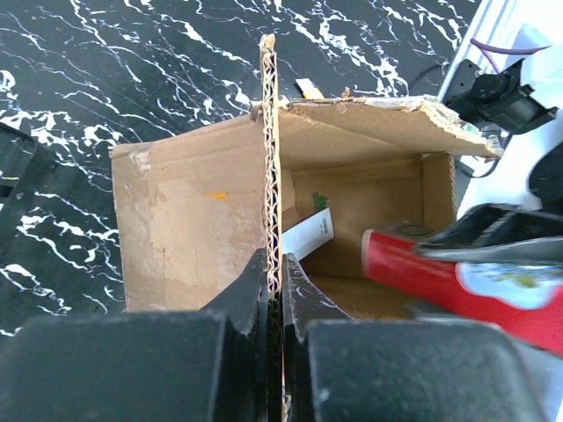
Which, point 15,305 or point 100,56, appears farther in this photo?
point 100,56

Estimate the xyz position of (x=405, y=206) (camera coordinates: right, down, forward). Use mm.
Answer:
(120, -8, 334)

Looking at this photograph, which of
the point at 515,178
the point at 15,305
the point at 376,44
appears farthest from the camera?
the point at 515,178

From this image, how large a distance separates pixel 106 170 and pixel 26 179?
0.289 feet

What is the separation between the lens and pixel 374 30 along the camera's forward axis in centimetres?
54.2

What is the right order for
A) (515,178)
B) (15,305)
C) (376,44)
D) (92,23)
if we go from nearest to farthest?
(15,305), (92,23), (376,44), (515,178)

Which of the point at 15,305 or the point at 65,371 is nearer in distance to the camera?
the point at 65,371

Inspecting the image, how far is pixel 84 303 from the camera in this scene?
0.41m

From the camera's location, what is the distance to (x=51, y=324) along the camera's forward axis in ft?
0.12

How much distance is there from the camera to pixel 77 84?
424mm

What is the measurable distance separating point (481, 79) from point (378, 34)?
6.76 inches

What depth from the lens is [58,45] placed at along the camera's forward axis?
1.382ft

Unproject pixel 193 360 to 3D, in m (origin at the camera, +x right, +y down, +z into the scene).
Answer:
(-0.010, 0.016, 0.036)

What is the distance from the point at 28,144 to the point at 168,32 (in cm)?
22.7

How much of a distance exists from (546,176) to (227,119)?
36.9 cm

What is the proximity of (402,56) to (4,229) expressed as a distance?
1.949 ft

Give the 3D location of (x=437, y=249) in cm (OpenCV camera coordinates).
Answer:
(10.0, 2.3, 22.0)

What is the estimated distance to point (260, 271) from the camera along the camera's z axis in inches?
4.38

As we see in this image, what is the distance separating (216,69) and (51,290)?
0.35 metres

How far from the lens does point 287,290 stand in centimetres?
9.9

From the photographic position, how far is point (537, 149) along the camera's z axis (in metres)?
0.62

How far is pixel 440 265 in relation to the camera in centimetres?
21.7

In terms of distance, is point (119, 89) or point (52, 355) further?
point (119, 89)
